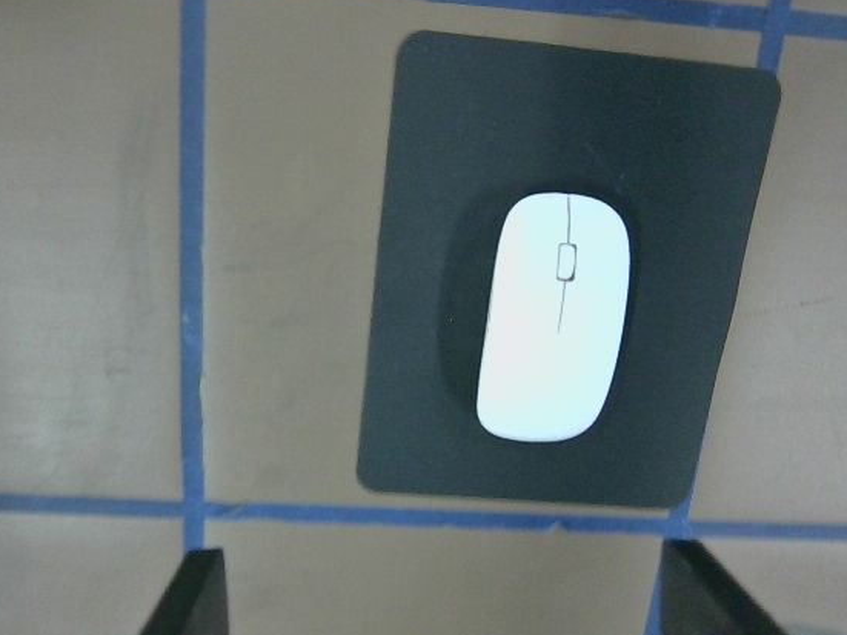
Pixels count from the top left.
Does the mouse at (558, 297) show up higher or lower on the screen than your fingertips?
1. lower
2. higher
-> 2. higher
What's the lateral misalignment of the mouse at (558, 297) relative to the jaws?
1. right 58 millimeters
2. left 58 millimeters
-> 1. right 58 millimeters
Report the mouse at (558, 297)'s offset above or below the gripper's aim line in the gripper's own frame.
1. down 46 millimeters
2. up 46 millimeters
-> 2. up 46 millimeters
